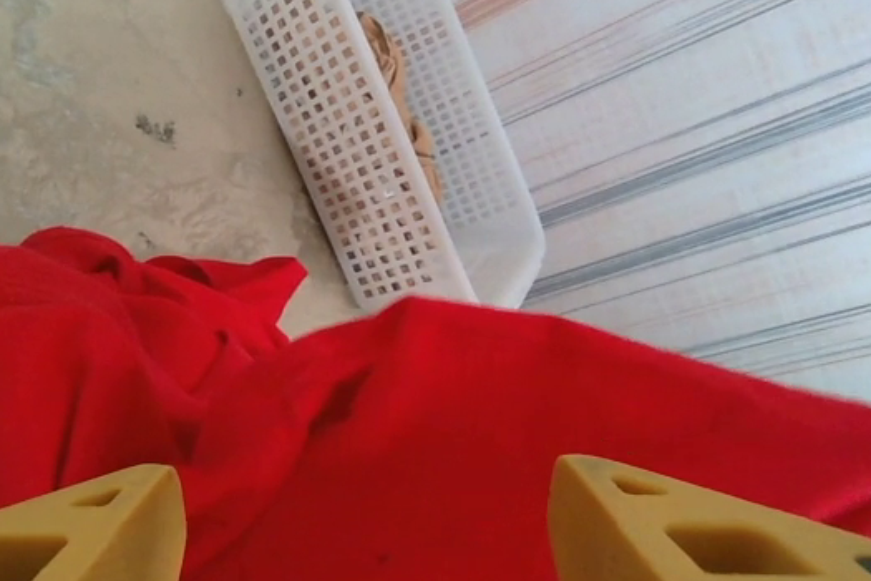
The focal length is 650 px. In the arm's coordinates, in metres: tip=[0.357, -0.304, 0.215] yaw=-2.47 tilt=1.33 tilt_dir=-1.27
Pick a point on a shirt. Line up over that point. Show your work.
Shirt: at (379, 422)
Going straight down, the gripper lands: left of the image
Offset right in the image ≈ 0.051 m
Offset up in the image ≈ 0.036 m
Image right, in the arm's axes = (cos(yaw), sin(yaw)) = (cos(-2.47), sin(-2.47)) = (-0.783, -0.622)
Image up, in the arm's axes = (-sin(yaw), cos(yaw)) = (0.622, -0.783)
Move = offset right · image right + offset up · image up = 0.051 · (-0.783, -0.622) + 0.036 · (0.622, -0.783) = (-0.018, -0.060) m
New position = tip + move = (0.357, -0.304) + (-0.018, -0.060) = (0.339, -0.364) m
Distance to move = √((-0.018)² + (-0.060)²) = 0.063 m
Lined up before moving (within 0.02 m)? 0.063 ≥ 0.02, so no
